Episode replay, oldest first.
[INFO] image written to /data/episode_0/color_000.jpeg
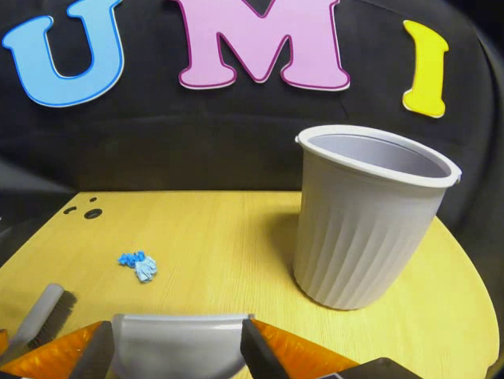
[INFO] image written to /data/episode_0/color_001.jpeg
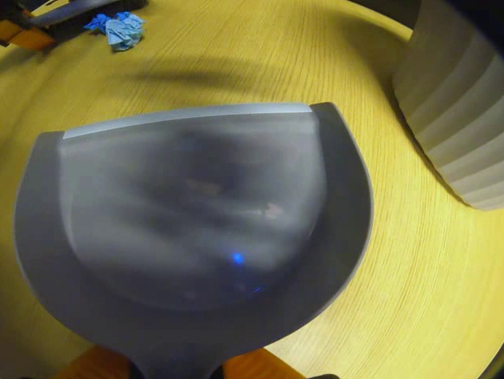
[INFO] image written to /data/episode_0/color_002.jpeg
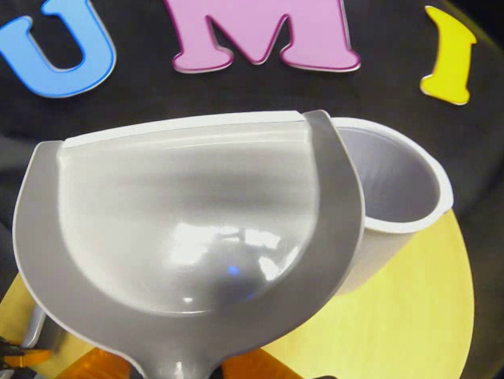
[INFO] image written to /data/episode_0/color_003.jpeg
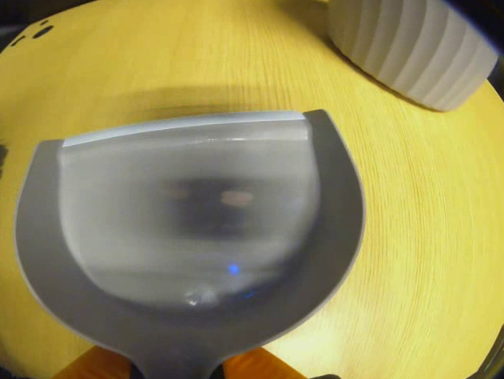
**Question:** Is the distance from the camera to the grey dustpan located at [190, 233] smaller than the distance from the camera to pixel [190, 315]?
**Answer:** No

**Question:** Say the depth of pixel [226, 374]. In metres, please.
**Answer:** 0.078 meters

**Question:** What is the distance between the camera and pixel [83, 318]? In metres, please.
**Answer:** 0.092 meters

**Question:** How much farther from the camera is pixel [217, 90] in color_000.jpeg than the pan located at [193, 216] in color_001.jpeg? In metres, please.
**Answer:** 0.378 meters

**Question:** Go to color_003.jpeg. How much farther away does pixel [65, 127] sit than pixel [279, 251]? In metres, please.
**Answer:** 0.044 meters

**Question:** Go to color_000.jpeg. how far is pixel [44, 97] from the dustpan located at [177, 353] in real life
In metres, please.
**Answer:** 0.708 meters

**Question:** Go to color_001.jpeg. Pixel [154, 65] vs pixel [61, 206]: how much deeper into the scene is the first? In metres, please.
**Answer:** 0.063 meters

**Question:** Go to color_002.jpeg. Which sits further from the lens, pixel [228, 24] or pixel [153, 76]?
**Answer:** Pixel [153, 76]

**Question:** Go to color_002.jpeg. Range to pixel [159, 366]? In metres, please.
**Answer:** 0.078 meters

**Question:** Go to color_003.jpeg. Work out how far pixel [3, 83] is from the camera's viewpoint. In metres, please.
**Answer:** 0.239 meters

